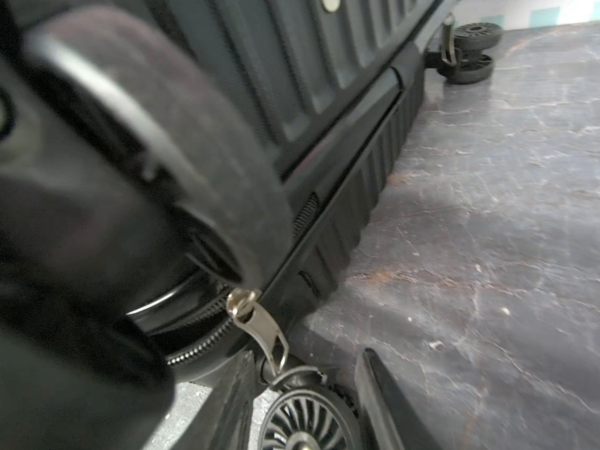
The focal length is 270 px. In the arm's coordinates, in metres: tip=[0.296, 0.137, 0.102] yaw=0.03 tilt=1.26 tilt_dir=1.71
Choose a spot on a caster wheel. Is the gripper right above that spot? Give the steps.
Caster wheel: at (478, 36)
Going straight down, the gripper lands at: (338, 406)
Gap right in the picture ~ 0.183 m
Gap up in the picture ~ 0.311 m
Picture right, in the arm's axes = (cos(yaw), sin(yaw)) = (cos(0.03), sin(0.03)) = (1.000, 0.030)
Picture up, in the arm's axes = (-sin(yaw), cos(yaw)) = (-0.030, 1.000)
Move = gap right * picture right + gap up * picture up = 0.183 * (1.000, 0.030) + 0.311 * (-0.030, 1.000) = (0.174, 0.316) m
Goal = tip + move = (0.296, 0.137) + (0.174, 0.316) = (0.470, 0.453) m
Distance to move = sqrt(0.174**2 + 0.316**2) = 0.361 m
Lined up (within 0.02 m)? 0.361 >= 0.02, so no
